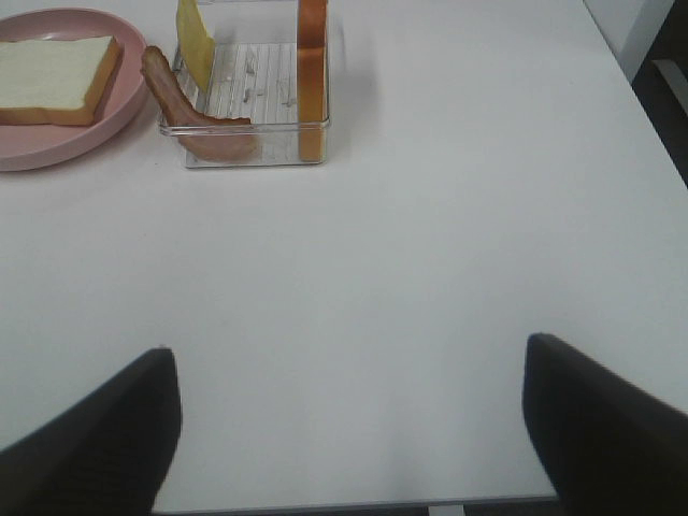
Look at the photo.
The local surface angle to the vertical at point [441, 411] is 90°.
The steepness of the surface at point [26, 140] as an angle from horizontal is 0°.
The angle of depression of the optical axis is 57°.
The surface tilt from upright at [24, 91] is 87°.
